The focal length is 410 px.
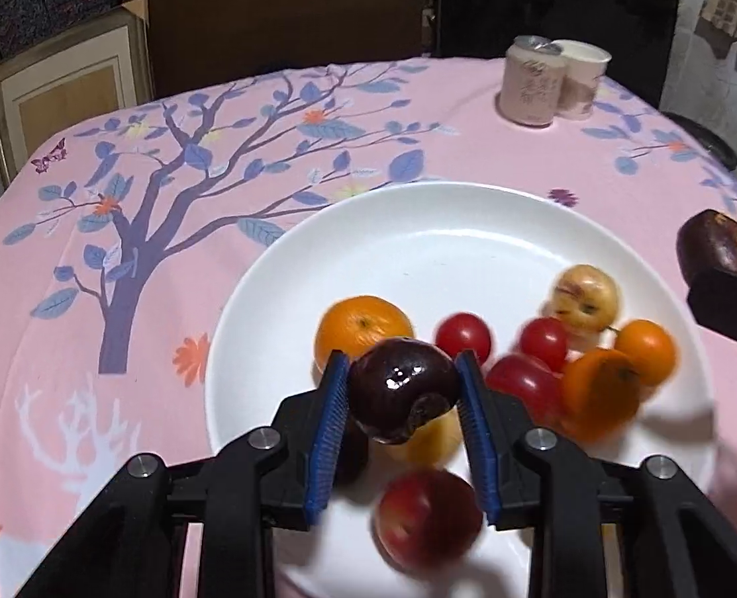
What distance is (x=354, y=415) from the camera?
11.4 centimetres

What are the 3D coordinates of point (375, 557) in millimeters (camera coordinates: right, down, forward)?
(1, 107, 144)

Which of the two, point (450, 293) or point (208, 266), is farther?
point (208, 266)

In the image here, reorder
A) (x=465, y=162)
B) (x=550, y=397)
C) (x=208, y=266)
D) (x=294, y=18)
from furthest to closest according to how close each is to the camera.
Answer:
(x=294, y=18)
(x=465, y=162)
(x=208, y=266)
(x=550, y=397)

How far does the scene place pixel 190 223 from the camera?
28.5cm

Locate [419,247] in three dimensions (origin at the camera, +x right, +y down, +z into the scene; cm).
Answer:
(3.2, -3.2, 25.3)

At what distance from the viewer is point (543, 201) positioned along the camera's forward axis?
9.66 inches

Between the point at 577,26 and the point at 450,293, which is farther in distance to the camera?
the point at 577,26

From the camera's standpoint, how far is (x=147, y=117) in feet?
1.357

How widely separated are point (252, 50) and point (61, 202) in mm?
920

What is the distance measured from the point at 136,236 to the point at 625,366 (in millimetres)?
331

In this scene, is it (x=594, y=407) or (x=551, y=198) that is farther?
(x=551, y=198)

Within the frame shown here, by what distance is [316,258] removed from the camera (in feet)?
0.765

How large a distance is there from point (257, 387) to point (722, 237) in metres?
0.195

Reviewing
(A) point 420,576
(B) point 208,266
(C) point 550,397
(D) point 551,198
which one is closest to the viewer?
(A) point 420,576

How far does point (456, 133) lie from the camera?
36.7 centimetres

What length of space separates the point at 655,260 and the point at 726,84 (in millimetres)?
1469

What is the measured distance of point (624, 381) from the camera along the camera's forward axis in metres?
0.152

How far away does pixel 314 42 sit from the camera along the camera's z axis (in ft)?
3.335

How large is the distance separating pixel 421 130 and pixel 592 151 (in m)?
0.182

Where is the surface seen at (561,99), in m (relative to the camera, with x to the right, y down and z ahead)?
(0.220, -0.227, 0.387)

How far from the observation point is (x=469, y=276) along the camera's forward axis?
24.4cm

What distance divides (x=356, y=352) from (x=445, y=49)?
45.87 inches
